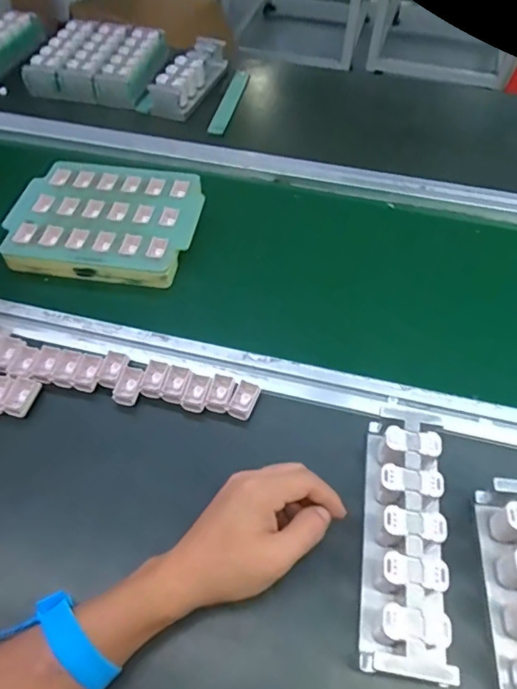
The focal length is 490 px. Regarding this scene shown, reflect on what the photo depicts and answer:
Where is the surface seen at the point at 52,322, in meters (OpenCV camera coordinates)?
(-0.218, -0.023, 0.519)

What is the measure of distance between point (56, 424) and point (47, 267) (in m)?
0.208

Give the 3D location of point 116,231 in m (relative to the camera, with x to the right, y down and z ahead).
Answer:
(-0.168, -0.134, 0.581)

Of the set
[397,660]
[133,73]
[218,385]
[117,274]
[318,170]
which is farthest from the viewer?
[133,73]

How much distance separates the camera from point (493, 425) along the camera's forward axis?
455 mm

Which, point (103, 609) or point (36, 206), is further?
point (36, 206)

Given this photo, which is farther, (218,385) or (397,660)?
(218,385)

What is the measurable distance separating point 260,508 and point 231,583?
52 mm

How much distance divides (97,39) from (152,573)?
85.7 centimetres

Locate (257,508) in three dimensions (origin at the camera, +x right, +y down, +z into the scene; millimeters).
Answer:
(-1, 113, 337)

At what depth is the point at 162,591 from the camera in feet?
1.052

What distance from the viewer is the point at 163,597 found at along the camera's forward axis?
32.1 cm

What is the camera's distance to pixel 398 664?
12.12 inches

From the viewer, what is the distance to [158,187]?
635mm

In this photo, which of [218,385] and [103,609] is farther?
[218,385]

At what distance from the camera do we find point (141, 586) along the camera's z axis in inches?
12.72

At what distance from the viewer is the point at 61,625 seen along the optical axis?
0.326 metres

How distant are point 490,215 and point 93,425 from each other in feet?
1.852

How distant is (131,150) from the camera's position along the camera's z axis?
66.4cm

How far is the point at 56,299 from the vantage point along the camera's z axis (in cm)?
59.9

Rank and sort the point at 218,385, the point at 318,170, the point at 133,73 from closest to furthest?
the point at 218,385 → the point at 318,170 → the point at 133,73

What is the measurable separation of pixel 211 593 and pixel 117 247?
1.288 feet

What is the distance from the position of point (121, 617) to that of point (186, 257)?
39.0 cm
